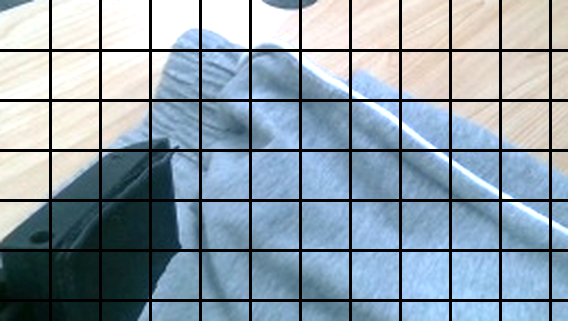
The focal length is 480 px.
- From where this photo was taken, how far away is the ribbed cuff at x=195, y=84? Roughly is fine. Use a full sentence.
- Relative to the camera, the ribbed cuff at x=195, y=84 sits at a depth of 213 mm.
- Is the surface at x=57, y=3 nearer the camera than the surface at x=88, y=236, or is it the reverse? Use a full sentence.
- Between the surface at x=57, y=3 and the surface at x=88, y=236, the one that comes first in depth is the surface at x=88, y=236.
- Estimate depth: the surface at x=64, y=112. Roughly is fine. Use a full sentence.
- The scene depth at the surface at x=64, y=112 is 270 mm.
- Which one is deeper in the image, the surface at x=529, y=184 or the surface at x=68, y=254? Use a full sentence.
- Of the surface at x=68, y=254 and the surface at x=529, y=184, the camera is farther from the surface at x=529, y=184.
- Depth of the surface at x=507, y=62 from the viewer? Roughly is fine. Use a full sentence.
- From where the picture was taken, the surface at x=507, y=62 is about 309 mm away.
